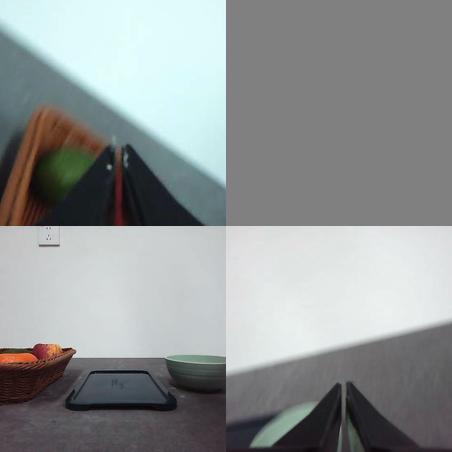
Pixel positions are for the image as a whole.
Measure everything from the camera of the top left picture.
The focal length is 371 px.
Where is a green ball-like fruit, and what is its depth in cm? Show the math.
Pixel: (60, 171)
Endpoints: (38, 193), (79, 147)
Size in pixels = √((79 − 38)² + (193 − 147)²) = 62 px
Physical size ≈ 5.9 cm
Distance = focal length × physical size / size in pixels = 371 × 5.9 / 62 = 35.3 cm
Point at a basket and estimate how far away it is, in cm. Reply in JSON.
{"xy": [26, 174], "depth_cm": 28.3}
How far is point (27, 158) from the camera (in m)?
0.30
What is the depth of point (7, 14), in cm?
70.5
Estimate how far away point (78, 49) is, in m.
0.73
